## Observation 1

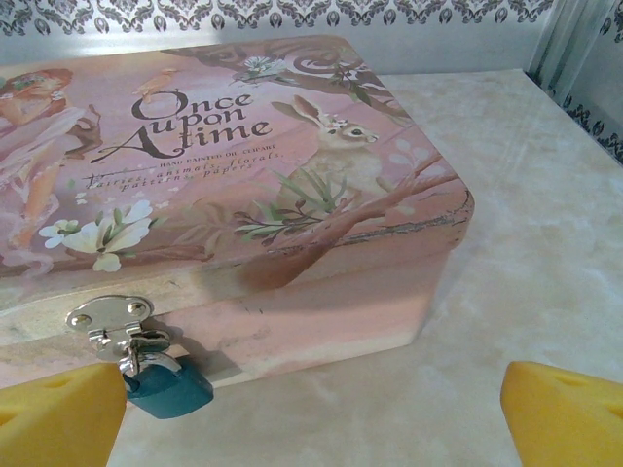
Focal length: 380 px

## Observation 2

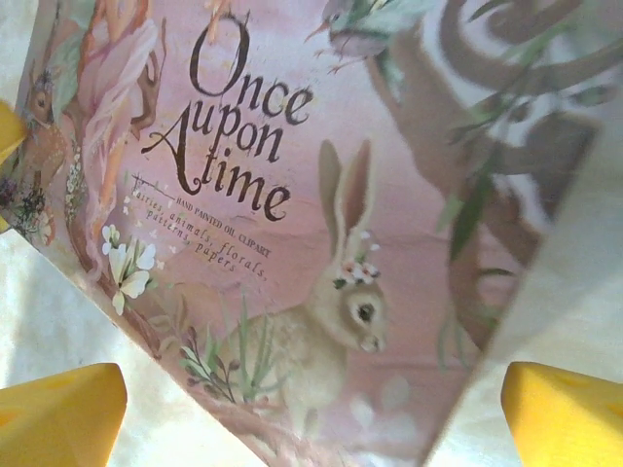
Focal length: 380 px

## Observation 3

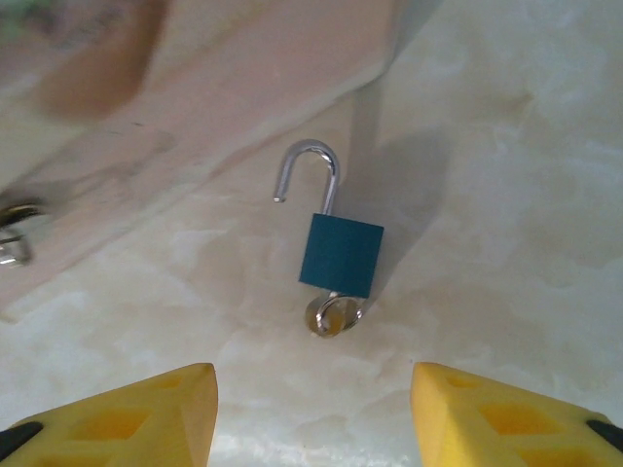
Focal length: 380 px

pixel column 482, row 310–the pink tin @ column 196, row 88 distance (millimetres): 112
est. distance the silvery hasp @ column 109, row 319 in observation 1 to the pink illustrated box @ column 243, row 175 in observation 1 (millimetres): 66
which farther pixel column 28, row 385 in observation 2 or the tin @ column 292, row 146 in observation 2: tin @ column 292, row 146 in observation 2
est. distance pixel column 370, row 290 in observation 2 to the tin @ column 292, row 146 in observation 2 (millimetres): 47
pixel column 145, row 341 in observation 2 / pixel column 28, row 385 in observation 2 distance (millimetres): 64
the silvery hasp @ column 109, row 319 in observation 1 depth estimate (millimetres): 113
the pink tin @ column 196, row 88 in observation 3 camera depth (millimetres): 81
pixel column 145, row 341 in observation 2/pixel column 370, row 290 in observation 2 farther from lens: pixel column 145, row 341 in observation 2
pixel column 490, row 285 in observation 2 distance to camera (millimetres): 82
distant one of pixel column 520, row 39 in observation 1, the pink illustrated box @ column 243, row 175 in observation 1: pixel column 520, row 39 in observation 1
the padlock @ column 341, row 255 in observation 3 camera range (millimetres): 124
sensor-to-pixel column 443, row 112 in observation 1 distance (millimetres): 345
